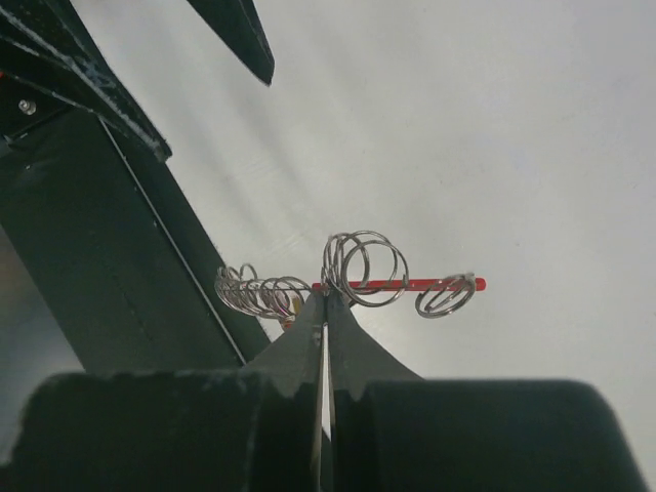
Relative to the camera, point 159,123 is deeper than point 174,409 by 14.2 inches.
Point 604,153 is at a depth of 16.0 inches.
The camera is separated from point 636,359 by 15.6 inches.
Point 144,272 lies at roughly 15.1 inches from the camera.
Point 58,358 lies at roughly 14.8 inches from the camera.
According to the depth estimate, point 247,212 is 15.4 inches from the camera.
